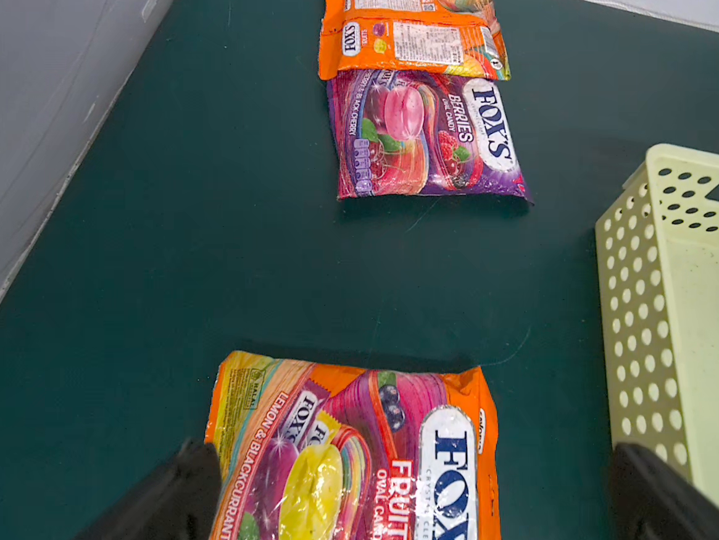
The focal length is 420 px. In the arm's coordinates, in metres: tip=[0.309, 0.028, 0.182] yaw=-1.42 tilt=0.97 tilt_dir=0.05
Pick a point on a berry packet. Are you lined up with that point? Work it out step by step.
Berry packet: pixel (356, 523)
Where the gripper would land, going straight down: (372, 469)
Gap right in the image ≈ -0.008 m
Gap up in the image ≈ -0.024 m
Image right, in the arm's axes = (cos(yaw), sin(yaw)) = (cos(-1.42), sin(-1.42)) = (0.150, -0.989)
Image up, in the arm's axes = (-sin(yaw), cos(yaw)) = (0.989, 0.150)
Move = gap right × image right + gap up × image up = -0.008 × (0.150, -0.989) + (-0.024) × (0.989, 0.150) = (-0.025, 0.004) m
New position = tip + move = (0.309, 0.028) + (-0.025, 0.004) = (0.284, 0.032) m
Length of the move = √((-0.025)² + 0.004²) = 0.025 m
Lined up (within 0.02 m)? 0.025 ≥ 0.02, so no
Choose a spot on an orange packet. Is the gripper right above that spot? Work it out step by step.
Orange packet: pixel (389, 26)
Where the gripper would land, going straight down: (372, 469)
Gap right in the image ≈ -0.002 m
Gap up in the image ≈ 0.320 m
Image right, in the arm's axes = (cos(yaw), sin(yaw)) = (cos(-1.42), sin(-1.42)) = (0.150, -0.989)
Image up, in the arm's axes = (-sin(yaw), cos(yaw)) = (0.989, 0.150)
Move = gap right × image right + gap up × image up = -0.002 × (0.150, -0.989) + 0.320 × (0.989, 0.150) = (0.316, 0.050) m
New position = tip + move = (0.309, 0.028) + (0.316, 0.050) = (0.625, 0.078) m
Length of the move = √(0.316² + 0.050²) = 0.320 m
Lined up (within 0.02 m)? 0.320 ≥ 0.02, so no
